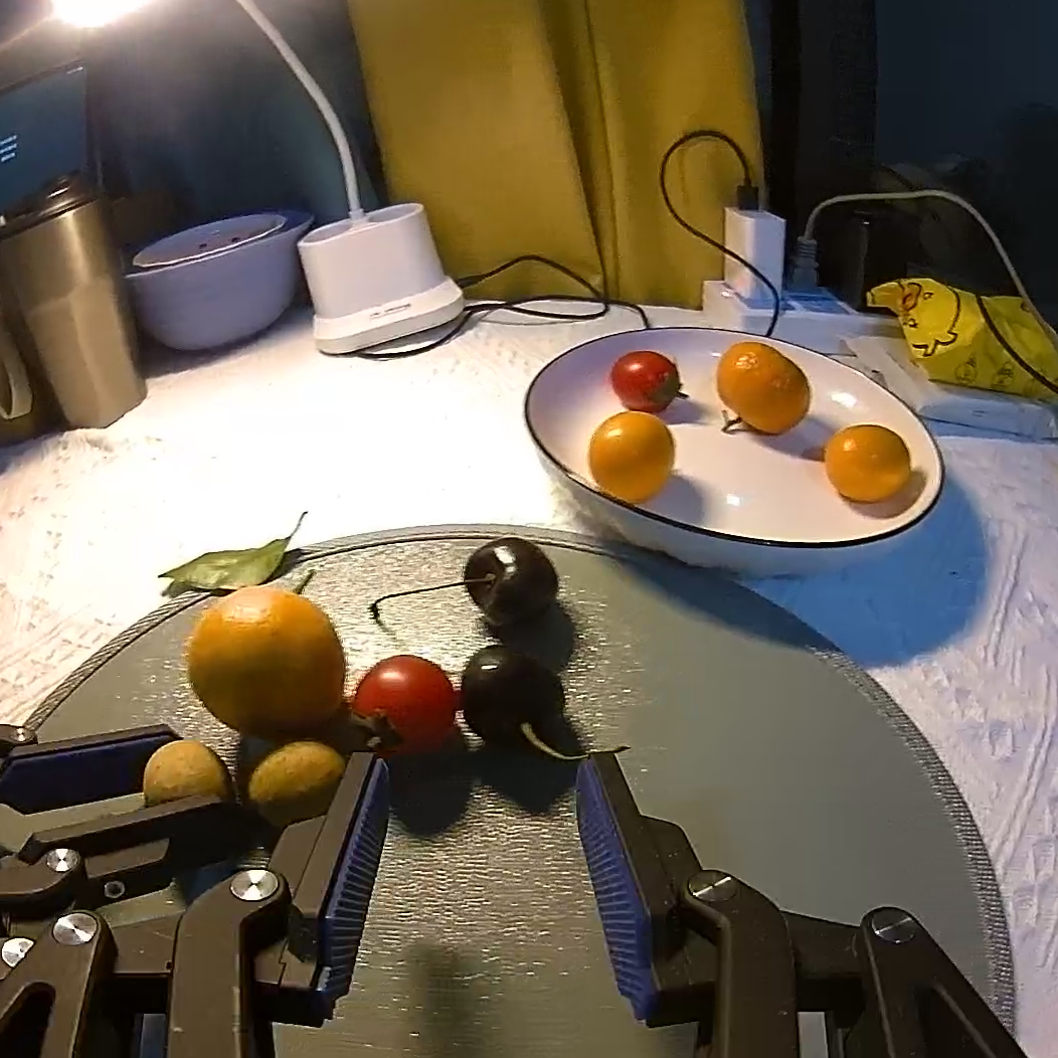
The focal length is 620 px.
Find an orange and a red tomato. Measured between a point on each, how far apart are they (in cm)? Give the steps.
Orange: at (263, 650), depth ≈ 14.4 cm
Red tomato: at (408, 691), depth ≈ 15.0 cm
Offset across the image ≈ 3.6 cm
Depth offset = 15.0 - 14.4 = 0.6 cm
Straight-line distance = √(offset across the image² + depth offset²) = √(3.6² + 0.6²) = 3.6 cm
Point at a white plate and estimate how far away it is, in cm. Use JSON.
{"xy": [749, 504], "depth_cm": 22.1}
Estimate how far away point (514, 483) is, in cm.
25.2
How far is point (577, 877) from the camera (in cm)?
13.6
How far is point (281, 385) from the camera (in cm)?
34.6
